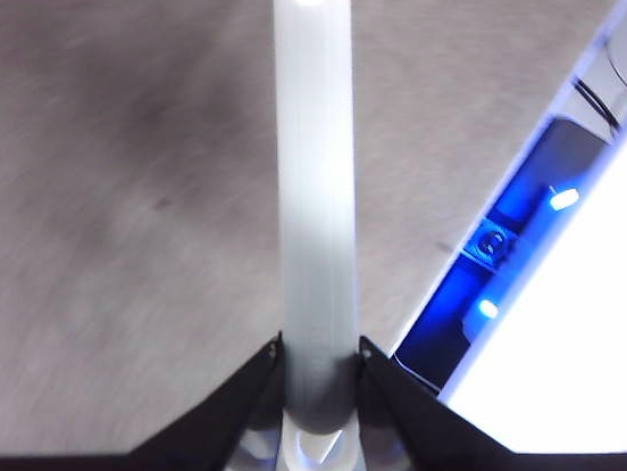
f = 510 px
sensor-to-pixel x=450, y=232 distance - 279 millimeters
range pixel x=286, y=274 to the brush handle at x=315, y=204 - 17 millimeters
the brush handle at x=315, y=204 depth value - 112 millimeters
